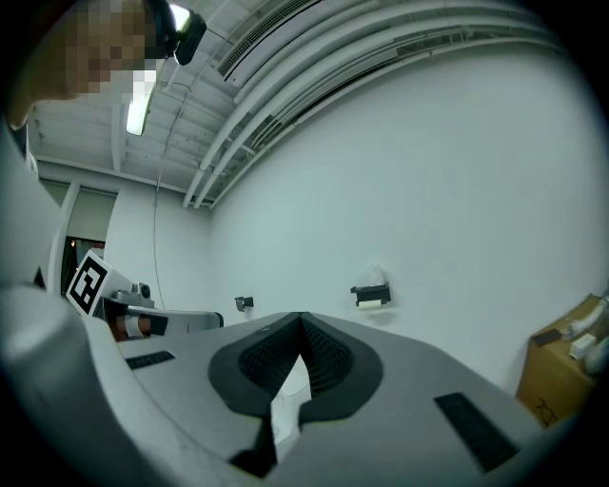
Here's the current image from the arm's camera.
Which is nearest the camera out of the point at column 314, row 167 and the point at column 408, row 208?
The point at column 408, row 208

For this image, is the point at column 202, row 171 less than 80 cm away from the camera?
No

Between the point at column 268, row 314 and the point at column 176, row 298, which is nearer the lens?
The point at column 268, row 314

